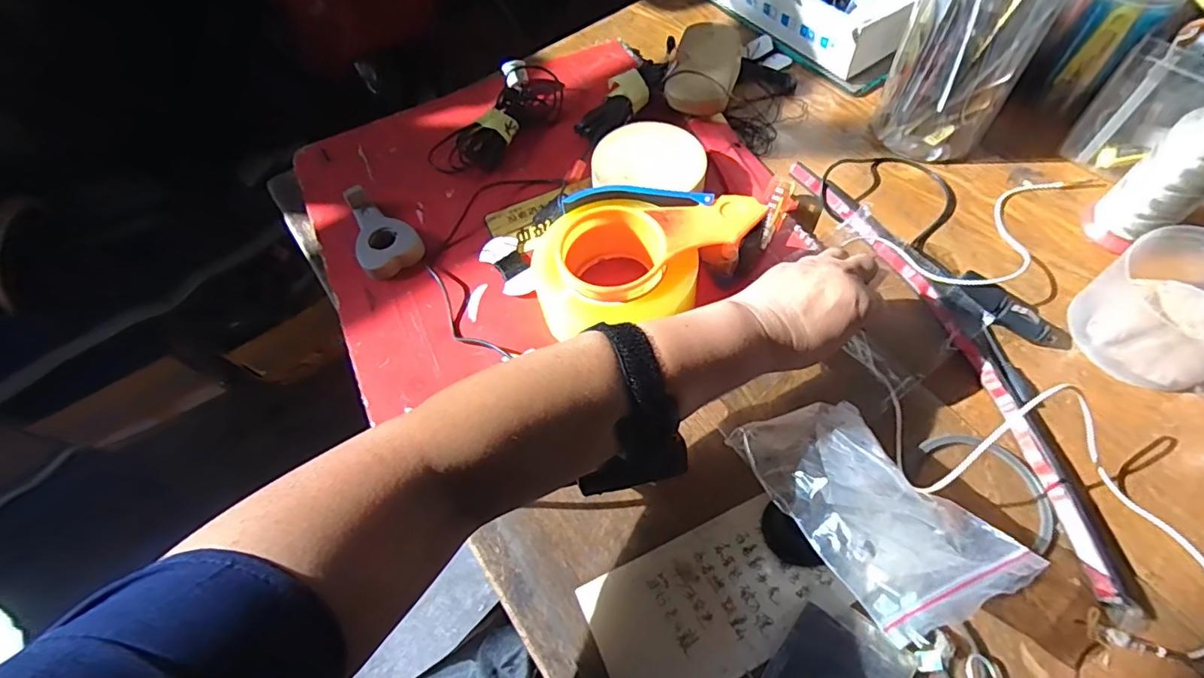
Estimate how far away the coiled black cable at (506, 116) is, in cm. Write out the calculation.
Endpoints: (543, 66), (453, 173)
Physical size: about 13.9 cm
Size in pixels = sqrt((543 - 453)^2 + (173 - 66)^2) = 140 px
Focal length: about 540 px
Depth = focal length * physical size / size in pixels = 540 * 13.9 / 140 = 53.6 cm
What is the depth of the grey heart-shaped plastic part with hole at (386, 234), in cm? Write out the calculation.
Endpoints: (343, 192), (415, 264)
Physical size: about 8.8 cm
Size in pixels = sqrt((415 - 343)^2 + (264 - 192)^2) = 102 px
Depth = focal length * physical size / size in pixels = 540 * 8.8 / 102 = 46.6 cm
